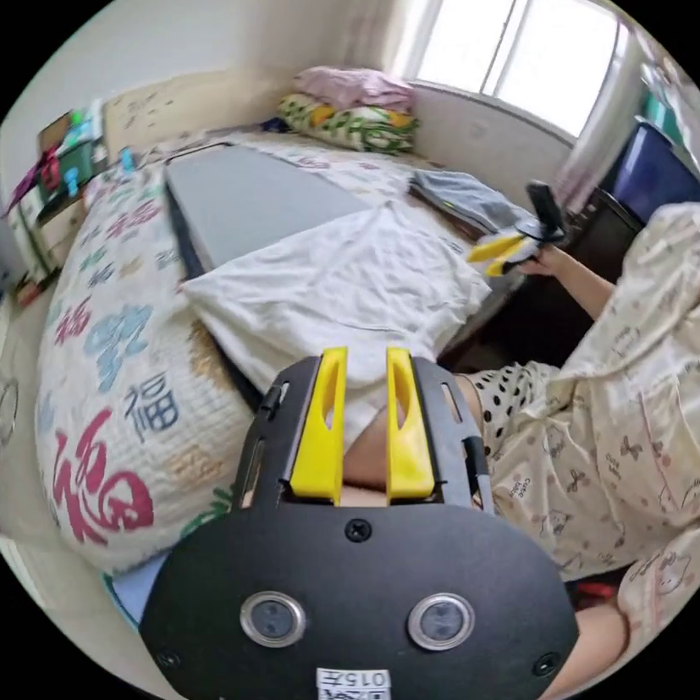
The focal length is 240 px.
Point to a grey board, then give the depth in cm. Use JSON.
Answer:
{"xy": [251, 196], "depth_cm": 61.4}

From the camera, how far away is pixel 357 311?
16.38 inches

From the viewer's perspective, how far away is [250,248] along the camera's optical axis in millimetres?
473

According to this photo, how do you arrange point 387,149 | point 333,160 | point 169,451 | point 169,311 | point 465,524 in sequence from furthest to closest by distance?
point 387,149 → point 333,160 → point 169,311 → point 169,451 → point 465,524

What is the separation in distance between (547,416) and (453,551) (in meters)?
0.359

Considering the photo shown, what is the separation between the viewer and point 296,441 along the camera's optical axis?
74mm

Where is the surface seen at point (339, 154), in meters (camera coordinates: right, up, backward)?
(-0.075, 1.149, -1.125)

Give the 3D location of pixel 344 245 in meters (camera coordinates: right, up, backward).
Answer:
(-0.015, 0.238, -0.516)

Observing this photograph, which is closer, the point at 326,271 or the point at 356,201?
the point at 326,271

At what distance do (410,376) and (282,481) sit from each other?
64mm

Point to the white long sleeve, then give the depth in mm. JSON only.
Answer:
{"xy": [344, 284], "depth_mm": 450}

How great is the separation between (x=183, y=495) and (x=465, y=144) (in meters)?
2.164

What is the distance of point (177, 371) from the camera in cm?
32.3

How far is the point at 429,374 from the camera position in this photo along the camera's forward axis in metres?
0.099

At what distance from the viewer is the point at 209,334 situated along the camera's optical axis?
0.369 m

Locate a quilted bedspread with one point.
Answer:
(108, 336)

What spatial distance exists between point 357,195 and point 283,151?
752 mm

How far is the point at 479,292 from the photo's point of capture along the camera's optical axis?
504 mm

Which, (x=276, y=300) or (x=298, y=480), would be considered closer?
(x=298, y=480)

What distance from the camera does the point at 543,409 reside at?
281 millimetres
